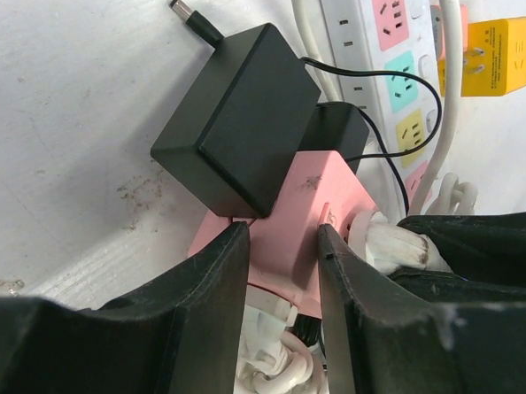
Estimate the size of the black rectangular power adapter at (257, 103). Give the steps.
True size ≈ 7.4 cm
Opposite edges: (199, 199), (291, 49)
Apparent size = √((291 - 199)² + (199 - 49)²) = 176 px
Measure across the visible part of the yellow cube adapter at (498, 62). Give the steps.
True size ≈ 5.8 cm
Opposite edges: (498, 19), (498, 95)
Apparent size = 95 - 19 = 76 px
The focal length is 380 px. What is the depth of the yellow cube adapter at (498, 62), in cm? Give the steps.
Distance from the camera = focal length × true size / apparent size = 380 × 5.8 / 76 = 29.0 cm
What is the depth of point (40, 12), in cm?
14.3
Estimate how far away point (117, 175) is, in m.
0.172
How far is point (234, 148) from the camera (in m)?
0.140
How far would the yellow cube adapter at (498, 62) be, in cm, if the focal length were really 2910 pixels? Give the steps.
Distance from the camera = focal length × true size / apparent size = 2910 × 5.8 / 76 = 222.1 cm
